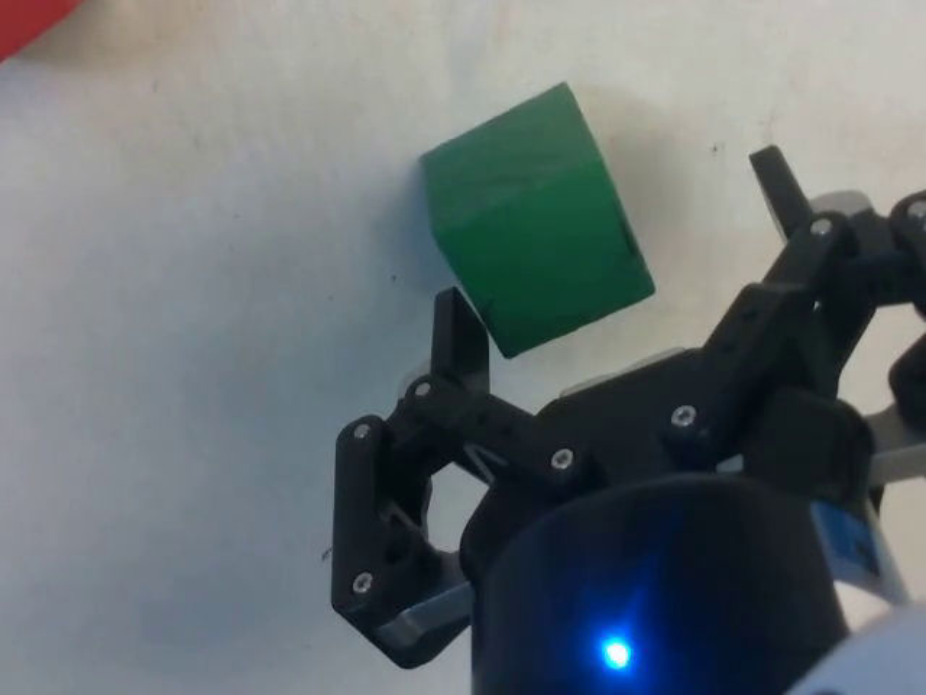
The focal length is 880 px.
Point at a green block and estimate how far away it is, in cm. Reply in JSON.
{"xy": [533, 219], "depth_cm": 23.5}
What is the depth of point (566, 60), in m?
0.259
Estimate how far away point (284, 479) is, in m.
0.352
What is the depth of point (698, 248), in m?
0.304
